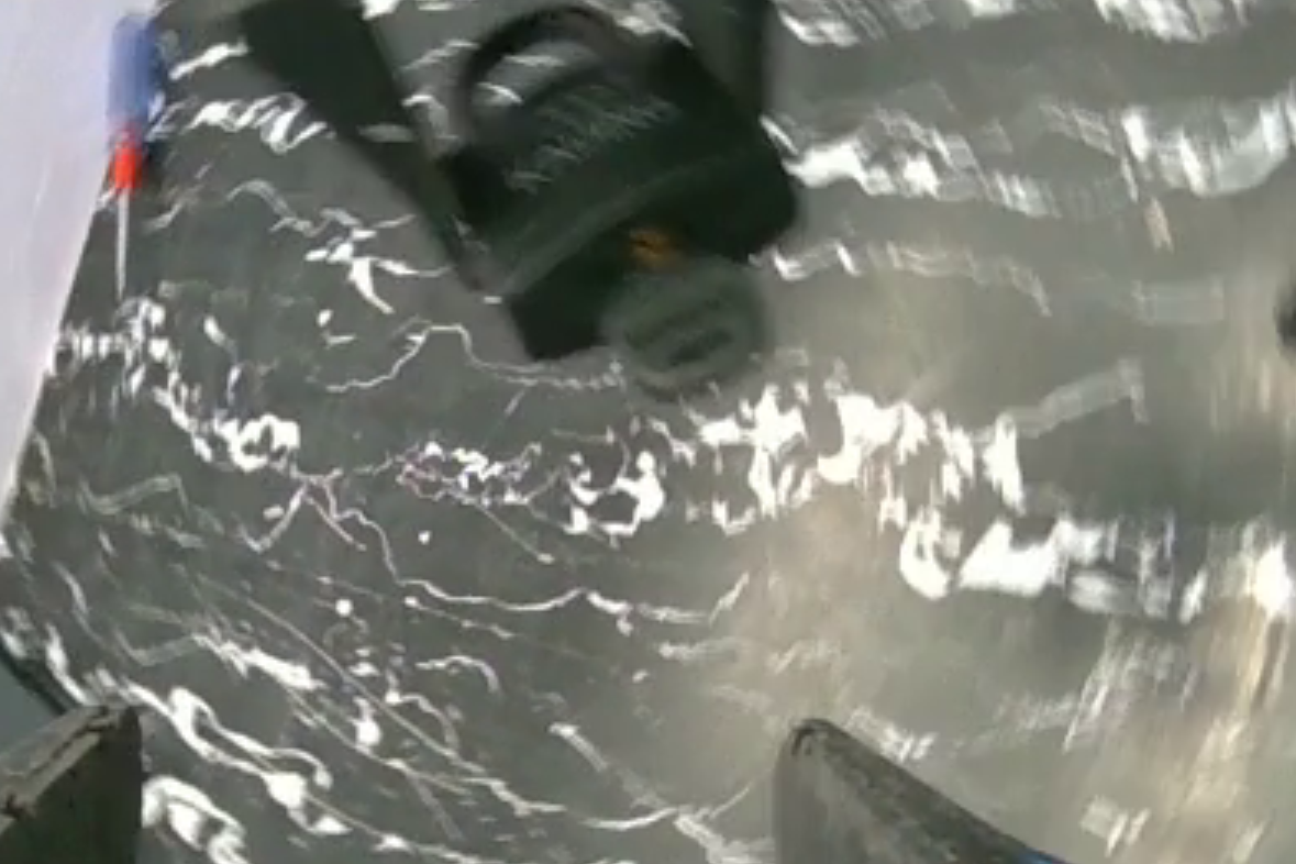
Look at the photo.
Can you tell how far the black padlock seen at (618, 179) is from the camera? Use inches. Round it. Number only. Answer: 10
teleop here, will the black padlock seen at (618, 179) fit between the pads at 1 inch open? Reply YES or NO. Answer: NO
